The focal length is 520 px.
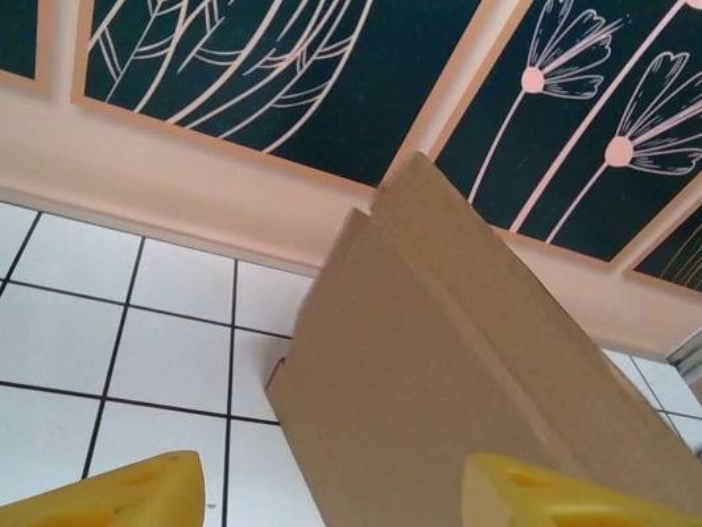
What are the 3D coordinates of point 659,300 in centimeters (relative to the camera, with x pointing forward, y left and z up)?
(77.9, -45.0, -5.5)

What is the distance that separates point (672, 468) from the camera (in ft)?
0.678

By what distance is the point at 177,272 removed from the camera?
52.0 cm

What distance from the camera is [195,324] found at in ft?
1.582

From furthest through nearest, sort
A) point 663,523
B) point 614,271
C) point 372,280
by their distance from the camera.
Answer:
point 614,271, point 372,280, point 663,523

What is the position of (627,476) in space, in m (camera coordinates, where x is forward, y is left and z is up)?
(0.218, -0.115, -0.089)

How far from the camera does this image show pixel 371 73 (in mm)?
501

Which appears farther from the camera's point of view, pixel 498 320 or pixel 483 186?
pixel 483 186

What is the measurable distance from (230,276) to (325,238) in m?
0.129

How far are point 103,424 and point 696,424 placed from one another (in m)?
0.756

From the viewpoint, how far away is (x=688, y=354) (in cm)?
85.7

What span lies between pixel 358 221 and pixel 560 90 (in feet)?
1.036

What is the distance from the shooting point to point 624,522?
7.0 cm

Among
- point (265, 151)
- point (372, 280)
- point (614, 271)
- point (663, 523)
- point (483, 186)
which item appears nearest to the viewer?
point (663, 523)

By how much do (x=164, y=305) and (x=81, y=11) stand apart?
261mm

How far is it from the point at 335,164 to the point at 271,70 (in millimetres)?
119

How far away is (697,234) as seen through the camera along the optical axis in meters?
0.700

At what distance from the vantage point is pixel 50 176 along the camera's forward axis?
0.521 meters

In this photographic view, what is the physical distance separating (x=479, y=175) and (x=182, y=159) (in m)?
0.321

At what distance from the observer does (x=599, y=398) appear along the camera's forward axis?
22.9 cm

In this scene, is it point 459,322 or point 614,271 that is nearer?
point 459,322

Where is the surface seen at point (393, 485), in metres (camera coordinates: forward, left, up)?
(0.330, -0.028, -0.142)

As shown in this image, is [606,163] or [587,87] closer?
[587,87]
